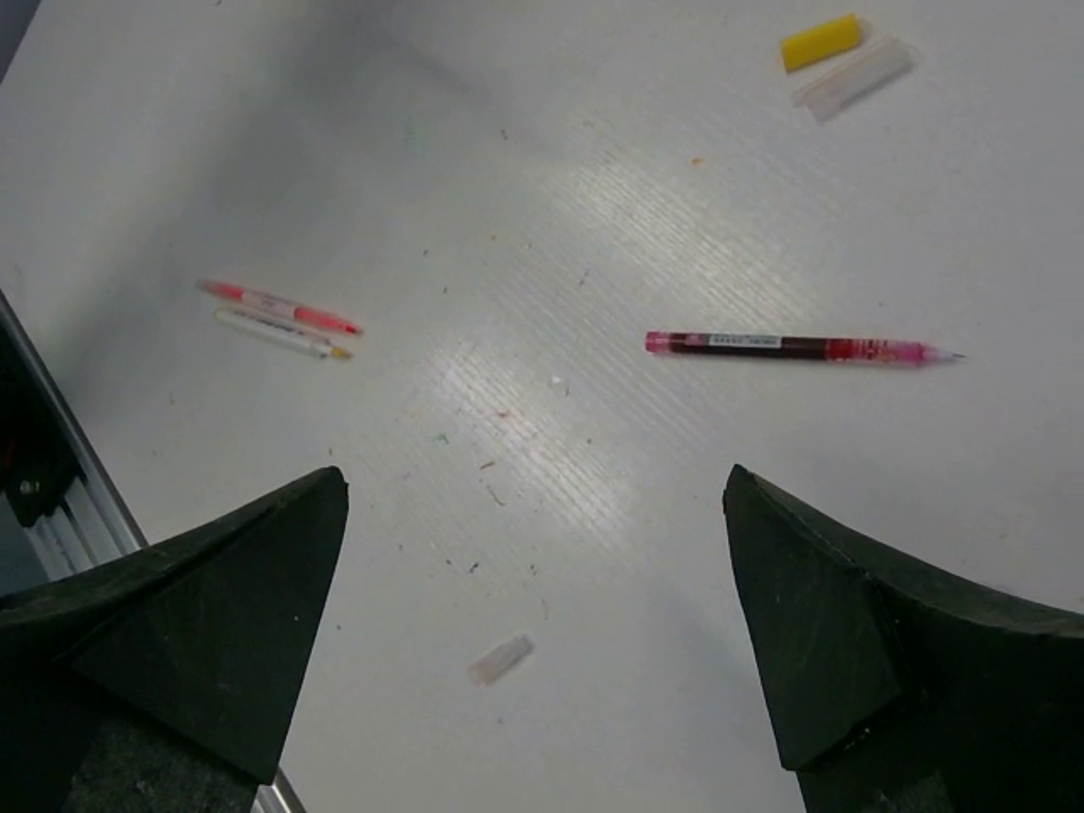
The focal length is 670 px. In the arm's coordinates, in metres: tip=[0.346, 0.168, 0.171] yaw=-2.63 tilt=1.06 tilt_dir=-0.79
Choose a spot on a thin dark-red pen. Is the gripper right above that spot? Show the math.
Thin dark-red pen: pixel (788, 348)
Going straight down, the gripper lands at: (704, 486)
Offset right in the picture ≈ 0.039 m
Offset up in the picture ≈ 0.056 m
Picture right, in the arm's axes = (cos(yaw), sin(yaw)) = (cos(-2.63), sin(-2.63)) = (-0.872, -0.490)
Picture up, in the arm's axes = (-sin(yaw), cos(yaw)) = (0.490, -0.872)
Move = offset right · picture right + offset up · picture up = 0.039 · (-0.872, -0.490) + 0.056 · (0.490, -0.872) = (-0.007, -0.068) m
Target = tip + move = (0.346, 0.168) + (-0.007, -0.068) = (0.339, 0.100) m
Distance to move = √((-0.007)² + (-0.068)²) = 0.068 m
Lined up (within 0.02 m)? 0.068 ≥ 0.02, so no
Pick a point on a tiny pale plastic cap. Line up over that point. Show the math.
Tiny pale plastic cap: pixel (503, 658)
Going straight down, the gripper lands at: (704, 486)
Offset right in the picture ≈ -0.101 m
Offset up in the picture ≈ -0.083 m
Picture right, in the arm's axes = (cos(yaw), sin(yaw)) = (cos(-2.63), sin(-2.63)) = (-0.872, -0.490)
Picture up, in the arm's axes = (-sin(yaw), cos(yaw)) = (0.490, -0.872)
Move = offset right · picture right + offset up · picture up = -0.101 · (-0.872, -0.490) + (-0.083) · (0.490, -0.872) = (0.047, 0.122) m
Target = tip + move = (0.346, 0.168) + (0.047, 0.122) = (0.393, 0.290) m
Distance to move = √(0.047² + 0.122²) = 0.131 m
Lined up already (within 0.02 m)? 0.131 ≥ 0.02, so no
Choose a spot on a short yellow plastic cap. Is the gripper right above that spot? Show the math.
Short yellow plastic cap: pixel (822, 41)
Going straight down, the gripper lands at: (704, 486)
Offset right in the picture ≈ 0.058 m
Offset up in the picture ≈ 0.187 m
Picture right, in the arm's axes = (cos(yaw), sin(yaw)) = (cos(-2.63), sin(-2.63)) = (-0.872, -0.490)
Picture up, in the arm's axes = (-sin(yaw), cos(yaw)) = (0.490, -0.872)
Move = offset right · picture right + offset up · picture up = 0.058 · (-0.872, -0.490) + 0.187 · (0.490, -0.872) = (0.041, -0.191) m
Target = tip + move = (0.346, 0.168) + (0.041, -0.191) = (0.387, -0.023) m
Distance to move = √(0.041² + (-0.191)²) = 0.195 m
Lined up (within 0.02 m)? 0.195 ≥ 0.02, so no
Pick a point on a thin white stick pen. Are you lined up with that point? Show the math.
Thin white stick pen: pixel (275, 332)
Going straight down, the gripper lands at: (704, 486)
Offset right in the picture ≈ -0.259 m
Offset up in the picture ≈ 0.093 m
Picture right, in the arm's axes = (cos(yaw), sin(yaw)) = (cos(-2.63), sin(-2.63)) = (-0.872, -0.490)
Picture up, in the arm's axes = (-sin(yaw), cos(yaw)) = (0.490, -0.872)
Move = offset right · picture right + offset up · picture up = -0.259 · (-0.872, -0.490) + 0.093 · (0.490, -0.872) = (0.271, 0.046) m
Target = tip + move = (0.346, 0.168) + (0.271, 0.046) = (0.617, 0.214) m
Distance to move = √(0.271² + 0.046²) = 0.275 m
Lined up (within 0.02 m)? 0.275 ≥ 0.02, so no
